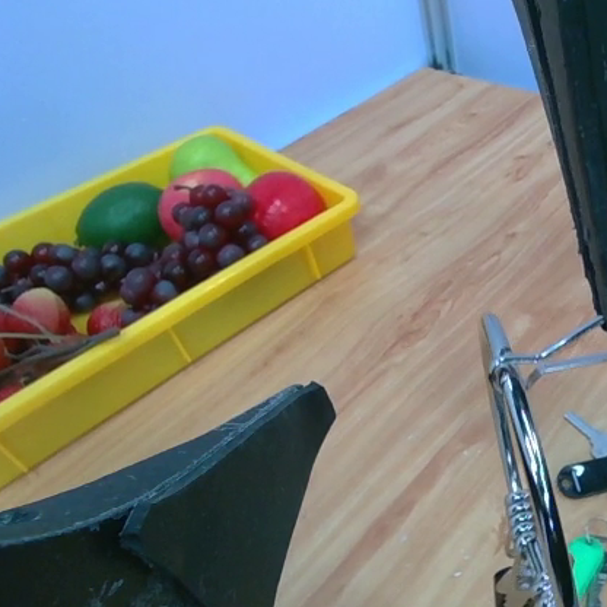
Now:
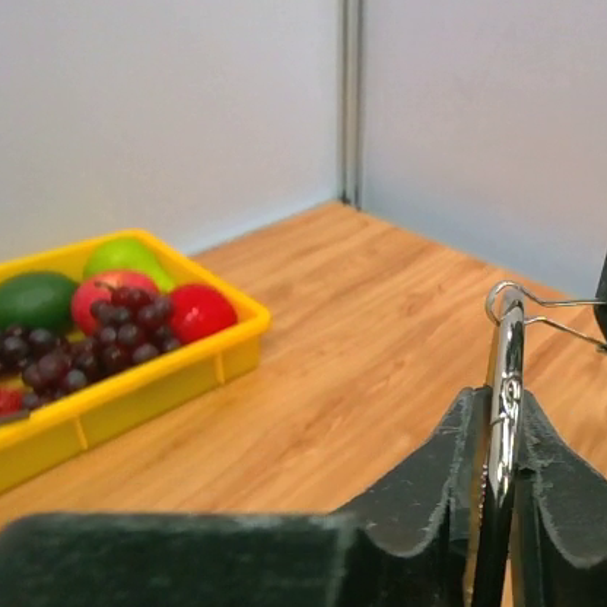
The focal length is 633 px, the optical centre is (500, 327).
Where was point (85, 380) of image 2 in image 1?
[174, 289]
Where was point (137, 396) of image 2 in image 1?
[231, 301]
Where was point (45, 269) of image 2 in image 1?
[132, 180]
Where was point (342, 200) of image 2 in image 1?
[432, 66]
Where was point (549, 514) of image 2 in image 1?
on the gripper
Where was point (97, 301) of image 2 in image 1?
[177, 205]
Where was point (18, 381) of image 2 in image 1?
[119, 298]
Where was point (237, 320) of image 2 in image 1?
[323, 207]
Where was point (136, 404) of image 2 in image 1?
[232, 310]
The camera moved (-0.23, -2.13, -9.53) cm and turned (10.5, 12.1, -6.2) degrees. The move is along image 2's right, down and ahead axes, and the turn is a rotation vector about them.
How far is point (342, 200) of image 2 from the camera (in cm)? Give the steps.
In image 1: (432, 66)
Lens distortion: small
Corrected for the turn = (432, 66) rotated by (-10.5, -12.1, 6.2) degrees = (322, 173)
Parallax in y = 173 − 200 = -27 px
Pixels from centre = 173 − 327 = -154 px
Depth = (focal length × move down − pixels from centre × move ahead) / parallax = (633 × (-2.13) − (-154) × (-9.53)) / (-27) = (-1348.29 − 1467.62) / (-27) = -2815.91 / (-27) = 104.3 cm
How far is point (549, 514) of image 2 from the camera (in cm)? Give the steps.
In image 1: it moves with the camera, so can't triangulate
Estimated depth ≈ 7.8 cm
